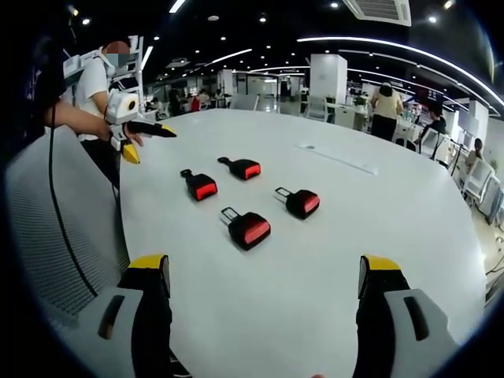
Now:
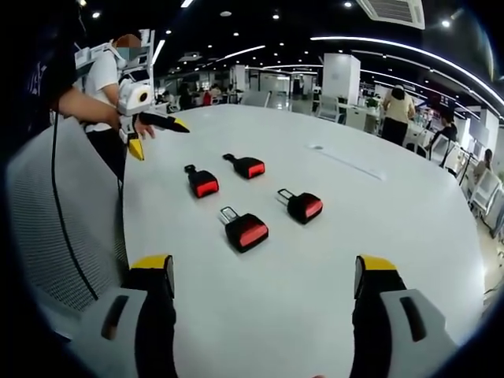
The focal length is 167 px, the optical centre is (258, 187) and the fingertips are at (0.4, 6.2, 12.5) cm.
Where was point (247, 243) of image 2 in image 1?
[251, 240]
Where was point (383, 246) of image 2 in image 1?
[381, 240]
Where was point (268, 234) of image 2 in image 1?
[270, 231]
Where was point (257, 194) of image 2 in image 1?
[255, 194]
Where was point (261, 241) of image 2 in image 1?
[263, 238]
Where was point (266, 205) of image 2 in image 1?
[265, 203]
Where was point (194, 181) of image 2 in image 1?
[192, 184]
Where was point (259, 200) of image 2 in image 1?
[257, 199]
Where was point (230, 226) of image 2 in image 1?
[232, 225]
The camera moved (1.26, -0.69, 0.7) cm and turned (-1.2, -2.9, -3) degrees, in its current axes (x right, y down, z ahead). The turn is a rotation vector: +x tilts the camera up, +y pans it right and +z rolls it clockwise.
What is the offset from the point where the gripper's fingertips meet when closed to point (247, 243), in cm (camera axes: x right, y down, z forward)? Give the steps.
Same point in image 1: (251, 240)
Lens distortion: small
With the camera's turn undone = (251, 240) rotated by (1.2, 2.9, 3) degrees = (257, 236)
Disparity in x = 257 - 247 = 10 px
Pixels from centre = 257 - 258 = -1 px
Depth = (focal length × move right - pixels from centre × move ahead) / disparity = (167 × 1.26 - (-1) × 0.7) / 10 = (210.42 - (-0.7)) / 10 = 211.12 / 10 = 21.1 cm
Right of the camera ≈ -1.4 cm
Down from the camera ≈ 7.3 cm
From the fingertips = (right, down, depth) - fingertips = (-1.4, 7.3, 21.1) - (0.4, 6.2, 12.5) = (-1.8, 1.1, 8.6) cm
Would the fingertips close on that exact spot? no
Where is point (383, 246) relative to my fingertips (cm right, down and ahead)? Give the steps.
Same point in image 1: (381, 240)
Lens distortion: too large to triangulate
Depth by eye ≈ 21.5 cm
Right of the camera ≈ 21.8 cm
Down from the camera ≈ 10.3 cm
From the fingertips = (right, down, depth) - fingertips = (21.8, 10.3, 21.5) - (0.4, 6.2, 12.5) = (21.4, 4.1, 9.0) cm
Would the fingertips close on that exact spot? no
